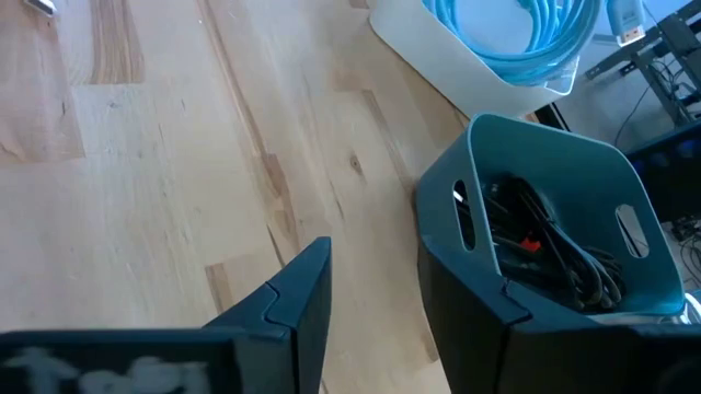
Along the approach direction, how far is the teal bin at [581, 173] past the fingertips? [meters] 0.224 m
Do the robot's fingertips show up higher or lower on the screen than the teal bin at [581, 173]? Lower
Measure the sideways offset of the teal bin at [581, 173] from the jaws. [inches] Right 8.2 in
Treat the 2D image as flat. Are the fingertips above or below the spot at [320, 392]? Above
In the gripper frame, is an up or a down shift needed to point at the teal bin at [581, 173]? Down
